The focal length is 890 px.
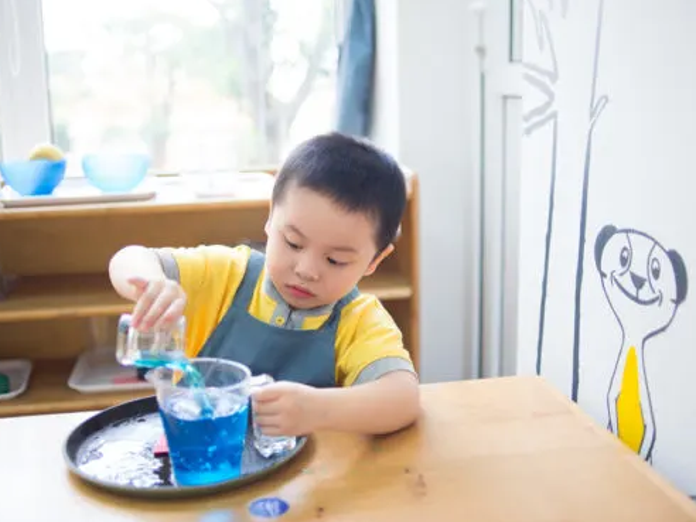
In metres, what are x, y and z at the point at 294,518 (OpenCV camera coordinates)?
(-0.05, 0.24, 0.82)

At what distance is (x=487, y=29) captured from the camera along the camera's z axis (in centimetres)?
241

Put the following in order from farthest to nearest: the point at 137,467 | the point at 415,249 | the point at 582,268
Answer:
the point at 415,249 → the point at 582,268 → the point at 137,467

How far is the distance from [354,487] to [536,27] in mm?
1006

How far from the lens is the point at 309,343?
47.4 inches

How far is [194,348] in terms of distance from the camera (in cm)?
132

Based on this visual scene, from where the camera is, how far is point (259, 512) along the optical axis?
834 mm

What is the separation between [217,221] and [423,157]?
63 cm

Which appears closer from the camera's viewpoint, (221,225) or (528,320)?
(528,320)

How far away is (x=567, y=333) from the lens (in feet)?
4.94

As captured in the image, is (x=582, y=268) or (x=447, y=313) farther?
(x=447, y=313)

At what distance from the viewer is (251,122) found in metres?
2.85

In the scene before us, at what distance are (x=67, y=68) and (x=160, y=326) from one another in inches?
80.2

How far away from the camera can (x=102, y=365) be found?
2.52 m

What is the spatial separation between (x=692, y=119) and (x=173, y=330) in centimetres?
69

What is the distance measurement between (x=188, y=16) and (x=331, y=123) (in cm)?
55

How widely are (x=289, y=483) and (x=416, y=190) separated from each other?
57.4 inches

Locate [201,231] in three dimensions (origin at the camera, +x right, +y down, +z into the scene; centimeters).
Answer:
(-43, -9, 262)

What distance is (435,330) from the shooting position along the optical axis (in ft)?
8.88

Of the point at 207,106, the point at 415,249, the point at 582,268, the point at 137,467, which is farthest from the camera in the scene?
the point at 207,106

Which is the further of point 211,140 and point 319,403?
point 211,140

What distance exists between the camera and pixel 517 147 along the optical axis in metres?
2.26

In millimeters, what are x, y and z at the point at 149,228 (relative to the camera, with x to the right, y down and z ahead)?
(-579, -95, 2591)
